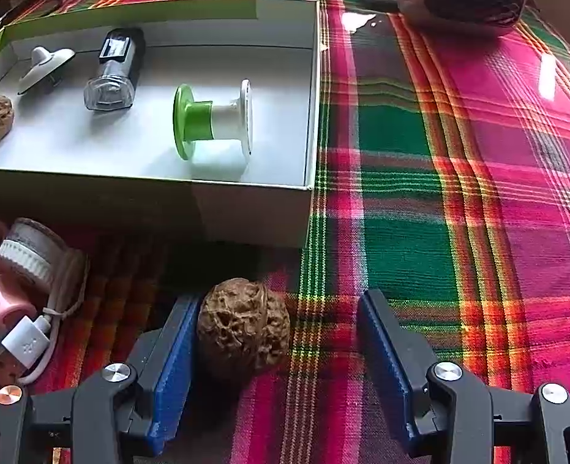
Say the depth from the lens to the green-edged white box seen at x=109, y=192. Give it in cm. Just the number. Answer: 12.1
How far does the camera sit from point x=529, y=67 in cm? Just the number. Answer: 23.7
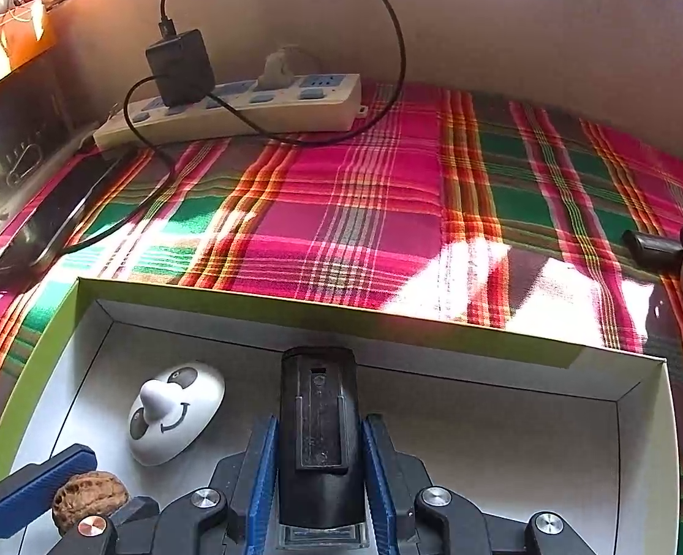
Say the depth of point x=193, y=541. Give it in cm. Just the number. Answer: 5.6
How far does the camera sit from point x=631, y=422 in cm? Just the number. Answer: 10.5
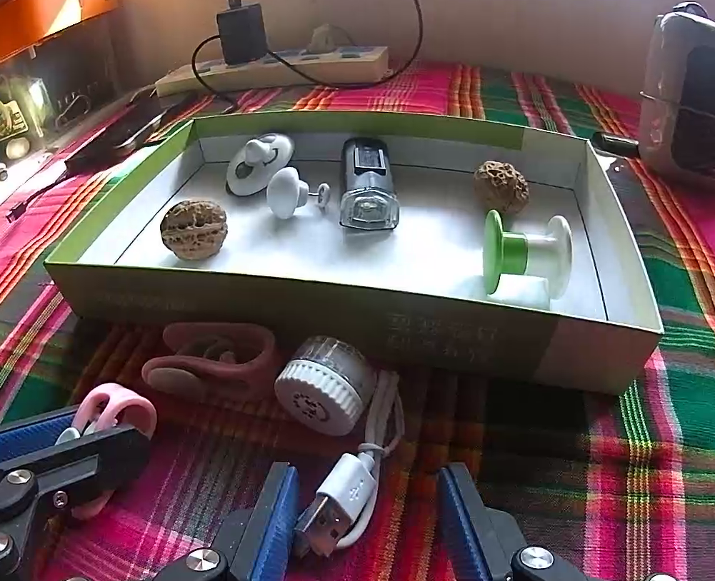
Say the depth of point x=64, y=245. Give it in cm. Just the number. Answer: 16.8
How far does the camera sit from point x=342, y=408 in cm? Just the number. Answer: 11.6
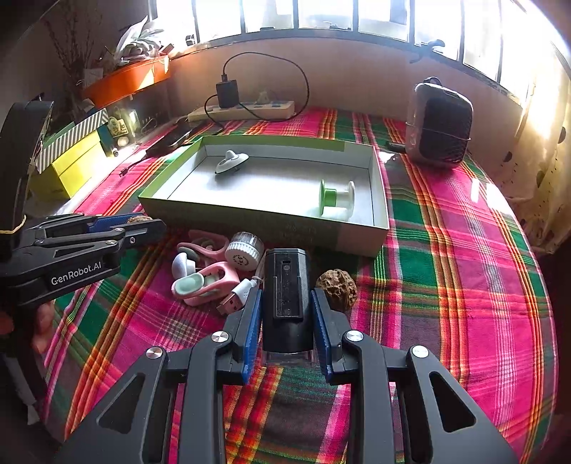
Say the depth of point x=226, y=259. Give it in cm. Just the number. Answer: 16.7
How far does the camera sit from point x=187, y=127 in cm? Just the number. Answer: 39.9
